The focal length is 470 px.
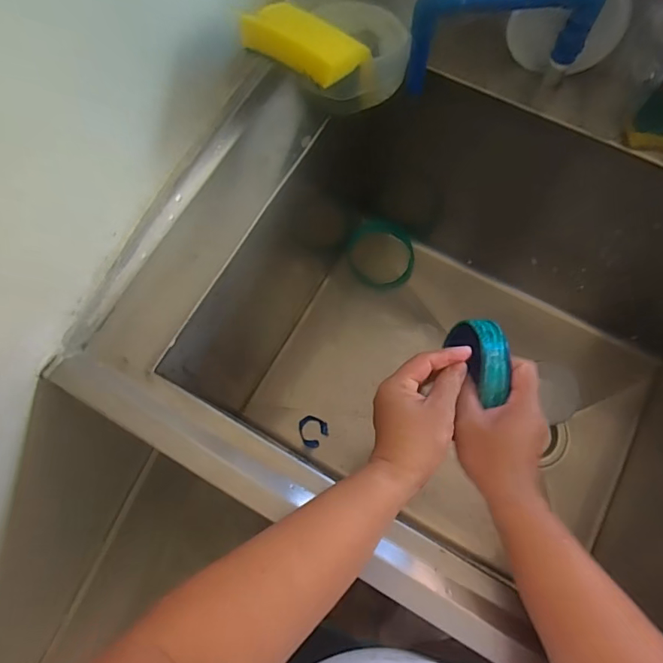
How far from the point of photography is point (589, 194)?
86.6 centimetres

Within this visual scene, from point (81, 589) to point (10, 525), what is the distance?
287mm

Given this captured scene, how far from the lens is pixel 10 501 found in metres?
0.48

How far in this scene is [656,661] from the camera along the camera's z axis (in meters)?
0.29

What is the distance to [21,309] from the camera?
388mm

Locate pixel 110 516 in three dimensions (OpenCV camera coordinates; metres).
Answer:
(-0.339, 0.283, 0.716)

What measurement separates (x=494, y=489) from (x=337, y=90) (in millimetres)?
424

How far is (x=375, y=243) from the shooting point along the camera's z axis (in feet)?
2.94

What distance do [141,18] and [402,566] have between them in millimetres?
518

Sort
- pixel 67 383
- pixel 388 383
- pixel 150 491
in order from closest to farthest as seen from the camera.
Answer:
1. pixel 388 383
2. pixel 67 383
3. pixel 150 491

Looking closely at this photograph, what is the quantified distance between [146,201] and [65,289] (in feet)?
0.40

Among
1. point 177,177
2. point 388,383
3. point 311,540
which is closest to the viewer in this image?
point 311,540

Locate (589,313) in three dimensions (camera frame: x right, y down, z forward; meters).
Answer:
(0.520, -0.036, 0.938)

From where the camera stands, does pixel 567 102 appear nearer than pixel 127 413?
No

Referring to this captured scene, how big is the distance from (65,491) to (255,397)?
0.32 m

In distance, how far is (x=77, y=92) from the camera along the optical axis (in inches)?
15.06

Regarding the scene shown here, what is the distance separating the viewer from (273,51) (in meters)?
0.42

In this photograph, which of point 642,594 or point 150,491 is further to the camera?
point 150,491

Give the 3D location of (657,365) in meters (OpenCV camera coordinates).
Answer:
(0.582, 0.061, 0.832)

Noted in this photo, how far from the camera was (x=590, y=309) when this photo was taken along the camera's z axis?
0.94 meters

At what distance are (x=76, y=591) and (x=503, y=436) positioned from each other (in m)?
0.68

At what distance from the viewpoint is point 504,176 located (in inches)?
37.07

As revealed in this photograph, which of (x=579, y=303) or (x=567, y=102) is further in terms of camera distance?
(x=579, y=303)
